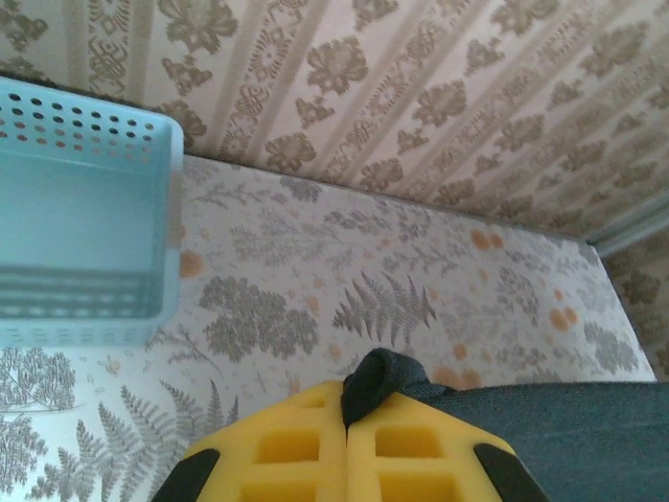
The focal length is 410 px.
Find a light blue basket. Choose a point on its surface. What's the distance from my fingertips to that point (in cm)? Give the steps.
Where the fingertips would meet: at (345, 400), depth ~ 9.4 cm
Light blue basket: at (91, 166), depth ~ 40.8 cm
Ahead = object depth - fingertip depth = 40.8 - 9.4 = 31.4 cm
Right of the fingertips ~ -25.1 cm
Down from the fingertips ~ -12.0 cm
Total distance = sqrt(ahead**2 + right**2 + down**2) = sqrt(31.4**2 + (-25.1)**2 + (-12.0)**2) = 42.0 cm
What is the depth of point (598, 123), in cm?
55.4
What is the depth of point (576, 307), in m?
0.697
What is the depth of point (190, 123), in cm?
46.7
